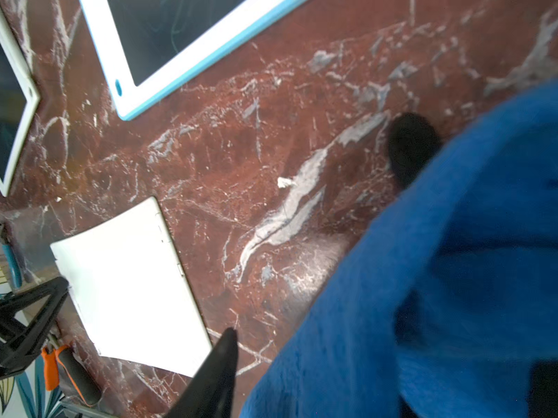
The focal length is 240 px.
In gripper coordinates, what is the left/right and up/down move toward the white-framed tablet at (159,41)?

7.5cm left, 10.6cm up.

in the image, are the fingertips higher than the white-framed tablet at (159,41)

No.

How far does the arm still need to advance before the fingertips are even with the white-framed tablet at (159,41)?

9.6cm.

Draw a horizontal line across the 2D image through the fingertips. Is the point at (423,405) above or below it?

Below.

